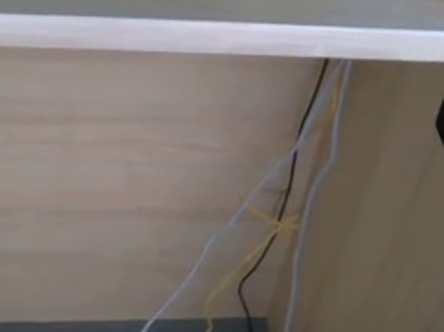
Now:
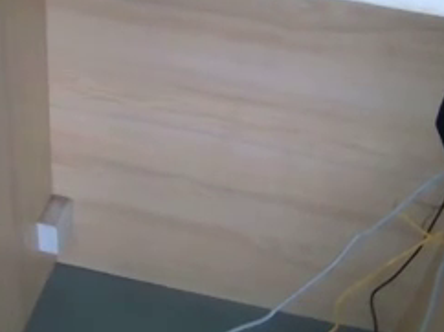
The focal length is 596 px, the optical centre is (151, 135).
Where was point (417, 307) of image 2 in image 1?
[283, 288]
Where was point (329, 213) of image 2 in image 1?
[183, 216]
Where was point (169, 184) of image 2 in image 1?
[11, 219]
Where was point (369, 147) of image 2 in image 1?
[209, 145]
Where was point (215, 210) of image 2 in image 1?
[66, 235]
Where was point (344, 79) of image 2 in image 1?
[170, 82]
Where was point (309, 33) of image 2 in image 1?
hidden
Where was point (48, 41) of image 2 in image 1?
out of view
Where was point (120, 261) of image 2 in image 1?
out of view
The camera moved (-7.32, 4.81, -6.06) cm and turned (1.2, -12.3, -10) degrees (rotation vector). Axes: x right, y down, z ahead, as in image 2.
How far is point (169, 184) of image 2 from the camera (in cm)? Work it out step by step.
In image 1: (11, 219)
Lens distortion: small
With the camera's turn undone = (11, 219) rotated by (-1.2, 12.3, 10) degrees = (128, 215)
Disparity in x = 128 - 169 = -41 px
Pixels from centre = 128 - 151 = -23 px
Depth = (focal length · move right - pixels from centre · move ahead) / disparity = (596 · (-7.32) - (-23) · (-6.06)) / (-41) = (-4362.72 - 139.38) / (-41) = -4502.1 / (-41) = 109.8 cm
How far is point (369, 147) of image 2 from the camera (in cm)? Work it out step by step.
In image 1: (209, 145)
Lens distortion: small
With the camera's turn undone = (209, 145) rotated by (-1.2, 12.3, 10) degrees = (339, 180)
Disparity in y = 180 - 147 = 33 px
Pixels from centre = 180 - 135 = 45 px
Depth = (focal length · move down - pixels from centre · move ahead) / disparity = (596 · 4.81 - 45 · (-6.06)) / 33 = (2866.76 - (-272.7)) / 33 = 3139.46 / 33 = 95.1 cm
